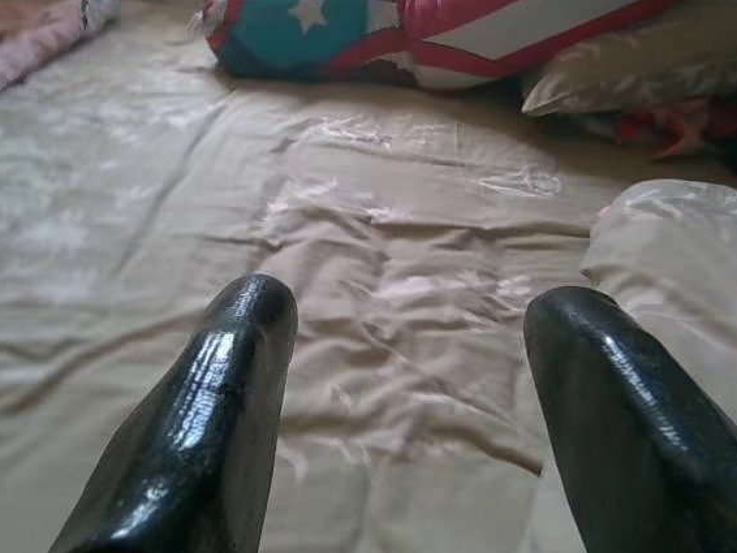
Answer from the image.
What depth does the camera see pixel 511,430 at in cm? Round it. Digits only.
47
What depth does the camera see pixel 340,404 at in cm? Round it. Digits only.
47
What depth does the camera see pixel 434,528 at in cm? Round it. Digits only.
39
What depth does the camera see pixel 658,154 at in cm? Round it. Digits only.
89
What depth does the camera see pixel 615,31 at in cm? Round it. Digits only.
82
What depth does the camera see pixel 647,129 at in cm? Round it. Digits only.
89
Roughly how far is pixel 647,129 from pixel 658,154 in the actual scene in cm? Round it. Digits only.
5
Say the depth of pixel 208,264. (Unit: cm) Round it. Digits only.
60
